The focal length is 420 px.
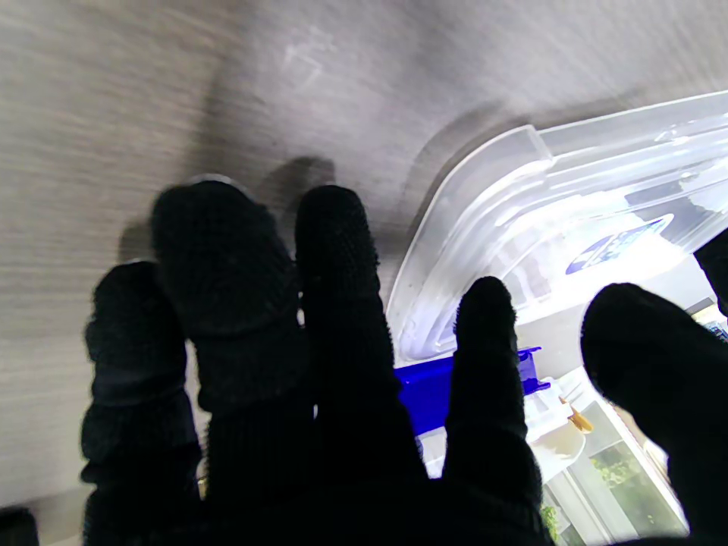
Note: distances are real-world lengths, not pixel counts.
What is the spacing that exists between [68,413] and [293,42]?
0.15 m

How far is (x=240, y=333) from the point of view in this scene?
0.170ft

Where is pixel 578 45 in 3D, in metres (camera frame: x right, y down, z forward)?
(0.049, -0.052, 0.097)

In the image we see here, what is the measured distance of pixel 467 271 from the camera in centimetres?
13.8

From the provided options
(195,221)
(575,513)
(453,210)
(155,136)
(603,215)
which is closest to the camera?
(195,221)

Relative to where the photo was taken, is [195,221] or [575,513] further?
[575,513]

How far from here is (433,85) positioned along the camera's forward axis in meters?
0.09

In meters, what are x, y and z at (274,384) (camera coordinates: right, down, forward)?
(-0.012, 0.015, 0.056)

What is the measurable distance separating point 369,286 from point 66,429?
0.480 ft

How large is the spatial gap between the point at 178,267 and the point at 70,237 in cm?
4.9

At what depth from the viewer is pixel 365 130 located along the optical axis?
9.0 centimetres

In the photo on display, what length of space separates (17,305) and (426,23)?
10.6 cm

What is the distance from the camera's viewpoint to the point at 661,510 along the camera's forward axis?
3.209ft

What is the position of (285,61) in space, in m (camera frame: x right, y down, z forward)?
(-0.013, -0.036, 0.070)

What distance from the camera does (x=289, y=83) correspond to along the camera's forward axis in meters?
0.07

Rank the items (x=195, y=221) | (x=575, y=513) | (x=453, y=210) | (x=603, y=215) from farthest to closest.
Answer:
1. (x=575, y=513)
2. (x=603, y=215)
3. (x=453, y=210)
4. (x=195, y=221)

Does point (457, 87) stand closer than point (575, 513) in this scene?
Yes

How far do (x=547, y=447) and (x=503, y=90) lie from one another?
1.13m

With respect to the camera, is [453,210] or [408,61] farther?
[453,210]

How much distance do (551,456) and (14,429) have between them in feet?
3.71

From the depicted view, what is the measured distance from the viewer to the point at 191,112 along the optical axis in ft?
0.23

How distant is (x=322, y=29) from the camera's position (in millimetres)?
68

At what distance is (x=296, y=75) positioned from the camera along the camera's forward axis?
0.07 m
